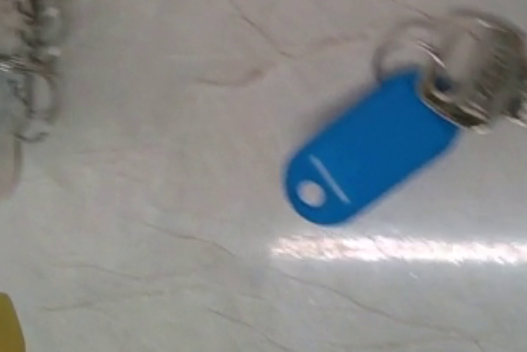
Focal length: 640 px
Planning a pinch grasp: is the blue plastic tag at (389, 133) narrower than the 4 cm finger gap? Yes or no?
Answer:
yes
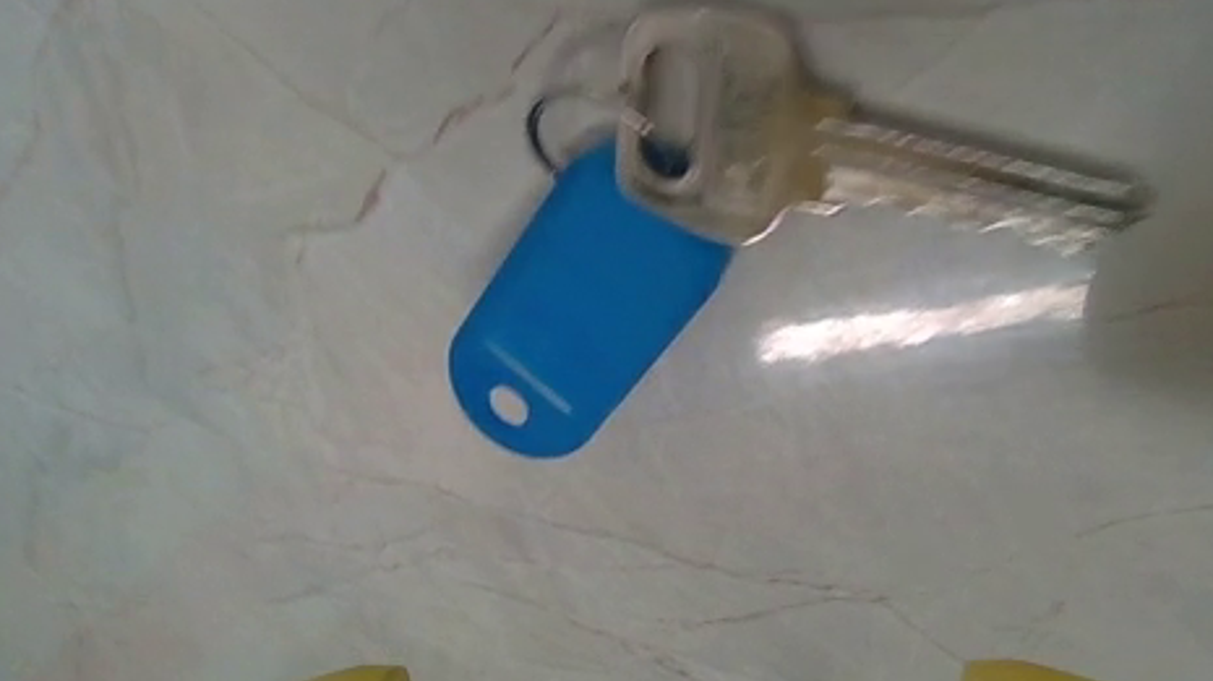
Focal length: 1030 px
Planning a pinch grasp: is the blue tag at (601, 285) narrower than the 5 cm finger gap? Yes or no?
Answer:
yes
